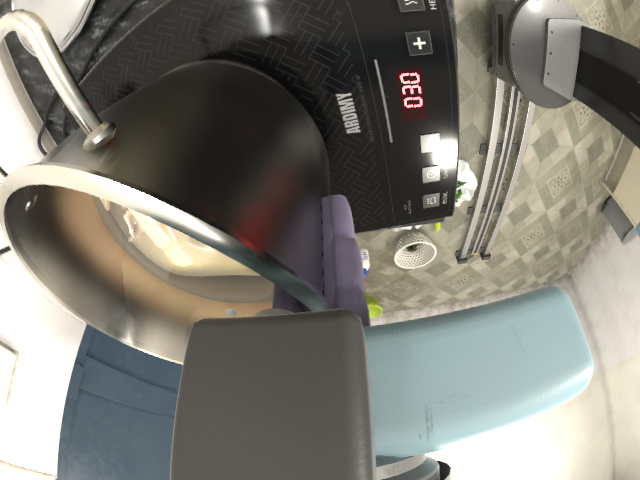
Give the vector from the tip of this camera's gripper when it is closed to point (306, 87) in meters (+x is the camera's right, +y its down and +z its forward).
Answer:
(-0.009, -0.096, 0.040)

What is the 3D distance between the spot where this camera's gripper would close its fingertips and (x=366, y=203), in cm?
13.4

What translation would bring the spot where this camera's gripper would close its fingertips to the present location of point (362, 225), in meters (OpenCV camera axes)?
(0.046, -0.002, 0.148)

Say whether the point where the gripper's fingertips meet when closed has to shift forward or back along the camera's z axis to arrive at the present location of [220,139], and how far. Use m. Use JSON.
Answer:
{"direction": "back", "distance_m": 0.048}

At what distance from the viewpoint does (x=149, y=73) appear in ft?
0.449

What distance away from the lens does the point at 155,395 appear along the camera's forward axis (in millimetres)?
506

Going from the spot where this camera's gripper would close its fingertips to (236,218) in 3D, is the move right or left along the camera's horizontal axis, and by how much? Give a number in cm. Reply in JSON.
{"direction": "left", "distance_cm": 1.9}

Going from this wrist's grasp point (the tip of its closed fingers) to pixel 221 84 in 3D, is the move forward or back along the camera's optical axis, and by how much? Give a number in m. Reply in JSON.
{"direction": "back", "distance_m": 0.024}

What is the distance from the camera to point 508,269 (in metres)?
1.770

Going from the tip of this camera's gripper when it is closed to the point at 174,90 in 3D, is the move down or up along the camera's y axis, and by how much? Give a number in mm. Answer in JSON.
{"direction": "up", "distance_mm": 47}

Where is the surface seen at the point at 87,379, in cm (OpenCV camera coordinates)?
(-51.1, 30.7, 32.4)

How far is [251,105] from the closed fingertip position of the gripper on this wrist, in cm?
5.7

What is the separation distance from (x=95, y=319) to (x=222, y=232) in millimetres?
180

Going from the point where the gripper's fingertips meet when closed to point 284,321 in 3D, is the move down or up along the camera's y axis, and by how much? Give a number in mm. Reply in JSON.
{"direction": "down", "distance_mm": 26}

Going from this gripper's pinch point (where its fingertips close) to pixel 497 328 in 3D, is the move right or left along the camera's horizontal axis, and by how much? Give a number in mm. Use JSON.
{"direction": "right", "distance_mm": 42}

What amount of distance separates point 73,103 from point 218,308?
196mm

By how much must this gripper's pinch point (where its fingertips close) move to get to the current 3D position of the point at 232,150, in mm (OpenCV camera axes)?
(-26, -14, -47)

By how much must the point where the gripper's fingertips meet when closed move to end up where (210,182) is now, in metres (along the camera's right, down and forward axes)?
(-0.027, -0.001, -0.060)

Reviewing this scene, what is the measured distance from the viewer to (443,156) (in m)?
0.196

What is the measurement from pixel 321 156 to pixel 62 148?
12.6 centimetres
